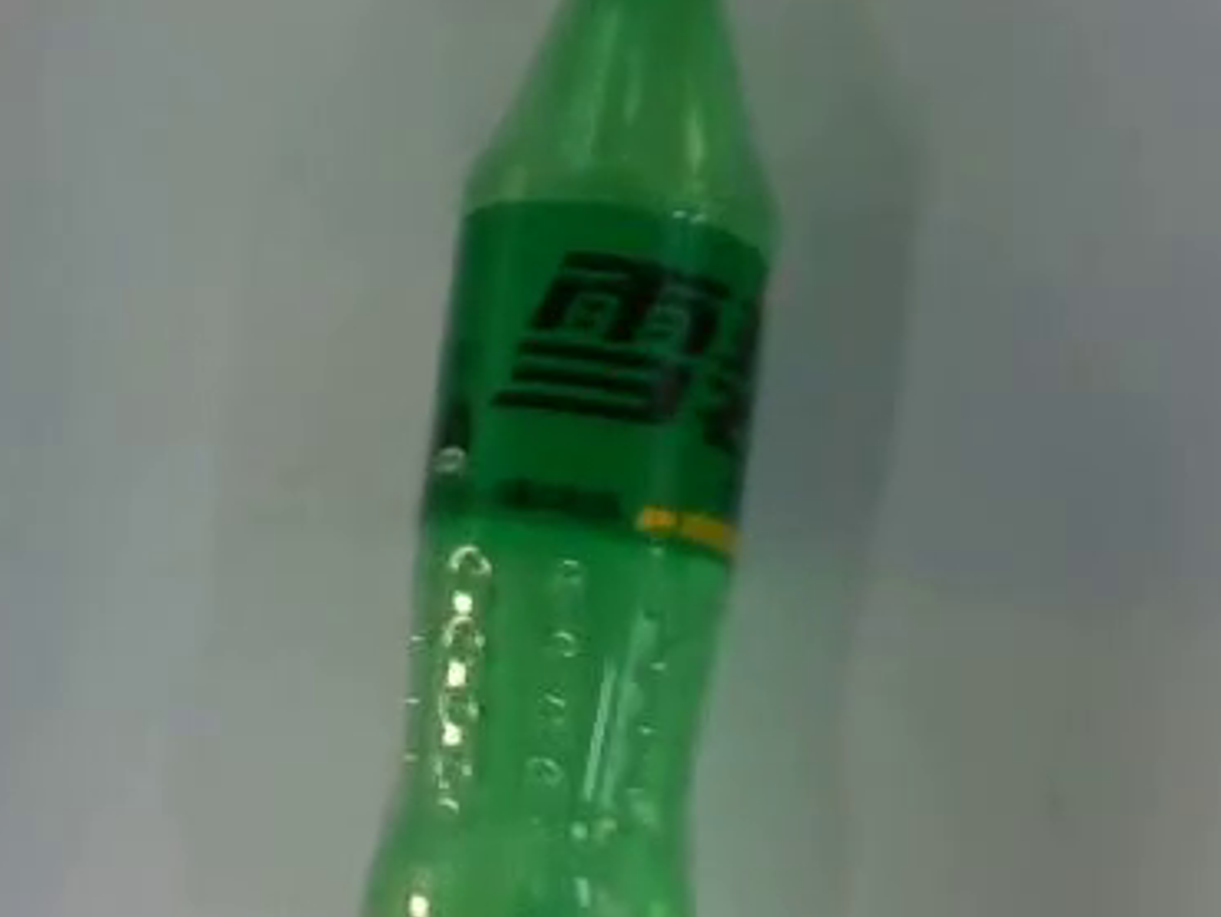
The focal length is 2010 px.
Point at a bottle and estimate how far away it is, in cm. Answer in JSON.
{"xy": [529, 895], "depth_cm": 35.0}
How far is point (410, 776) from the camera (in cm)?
36.7
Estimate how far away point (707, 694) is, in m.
0.377
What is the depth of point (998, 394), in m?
0.398
